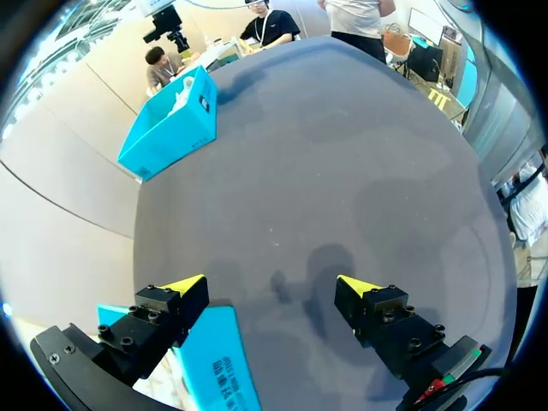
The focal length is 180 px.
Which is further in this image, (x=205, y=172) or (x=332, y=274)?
(x=205, y=172)

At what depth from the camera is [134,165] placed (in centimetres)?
42.7

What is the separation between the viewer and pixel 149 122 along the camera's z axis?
55.6 centimetres

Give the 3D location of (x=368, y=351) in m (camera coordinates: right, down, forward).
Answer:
(0.147, 0.217, 0.183)

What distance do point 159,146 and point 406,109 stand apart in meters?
0.663

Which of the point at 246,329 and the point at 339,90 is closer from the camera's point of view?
the point at 246,329

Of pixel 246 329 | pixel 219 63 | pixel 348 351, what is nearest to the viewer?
pixel 348 351

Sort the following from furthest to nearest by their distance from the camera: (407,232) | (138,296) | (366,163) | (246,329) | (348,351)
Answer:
(366,163)
(246,329)
(407,232)
(348,351)
(138,296)

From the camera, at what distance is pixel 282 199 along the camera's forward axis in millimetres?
323

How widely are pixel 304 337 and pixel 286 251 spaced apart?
0.479ft

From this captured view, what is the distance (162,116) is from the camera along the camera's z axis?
0.640 m

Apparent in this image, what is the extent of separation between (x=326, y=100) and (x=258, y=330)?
52.4 cm

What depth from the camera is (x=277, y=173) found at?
0.347 m

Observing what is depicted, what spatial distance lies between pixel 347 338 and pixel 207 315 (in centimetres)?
20.8

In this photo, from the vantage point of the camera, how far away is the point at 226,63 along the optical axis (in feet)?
4.727

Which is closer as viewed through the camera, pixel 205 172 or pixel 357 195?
pixel 357 195

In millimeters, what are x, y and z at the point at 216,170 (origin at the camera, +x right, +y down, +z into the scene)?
(-132, -91, 404)

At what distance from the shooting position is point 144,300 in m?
0.061

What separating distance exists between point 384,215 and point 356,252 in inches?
3.05

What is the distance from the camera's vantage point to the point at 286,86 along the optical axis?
46.4cm

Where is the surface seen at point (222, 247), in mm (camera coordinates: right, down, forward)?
(-94, 71, 325)

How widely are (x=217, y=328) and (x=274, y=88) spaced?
24.17 inches

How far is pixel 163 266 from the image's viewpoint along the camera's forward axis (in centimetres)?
35.5
